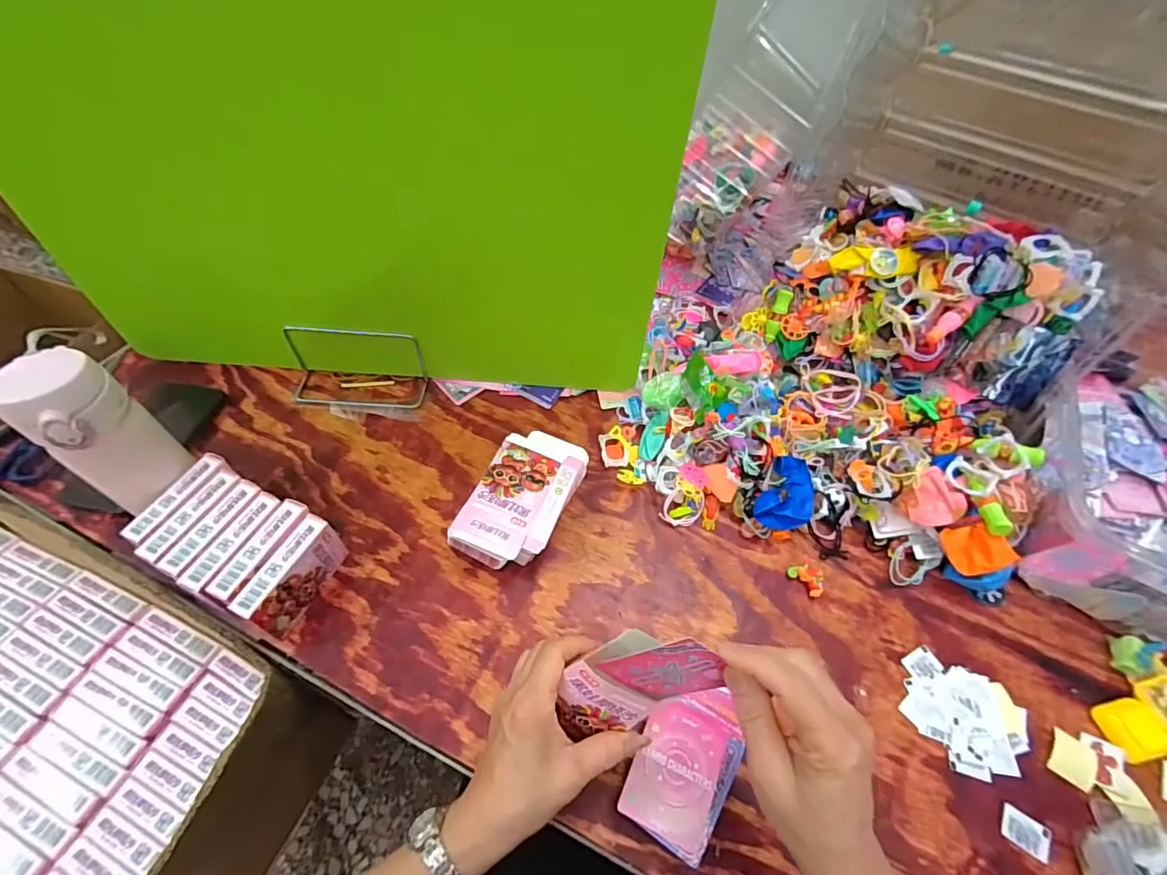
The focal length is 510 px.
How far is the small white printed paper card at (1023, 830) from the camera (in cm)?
39.7
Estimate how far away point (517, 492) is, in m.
0.504
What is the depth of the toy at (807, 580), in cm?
50.7
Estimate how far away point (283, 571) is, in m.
0.437
